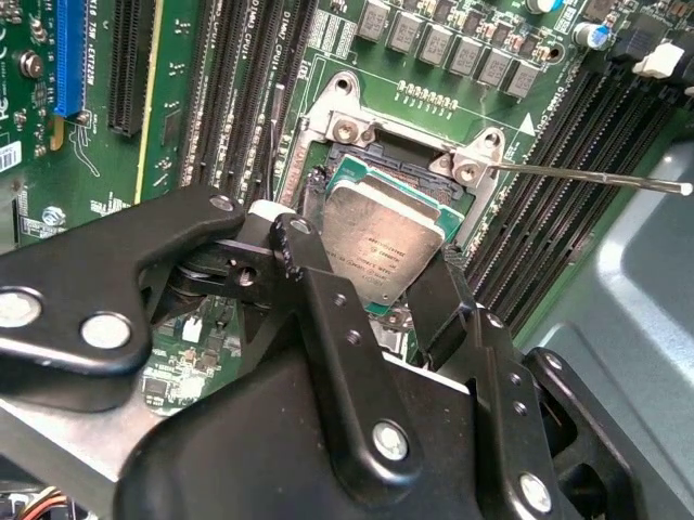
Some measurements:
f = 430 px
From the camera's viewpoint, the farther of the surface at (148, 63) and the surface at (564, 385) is the surface at (148, 63).
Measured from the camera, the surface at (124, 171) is 0.159 m away.
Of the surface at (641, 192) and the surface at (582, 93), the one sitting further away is the surface at (641, 192).
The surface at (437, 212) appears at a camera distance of 0.140 m.
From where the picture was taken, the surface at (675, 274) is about 0.145 m away.
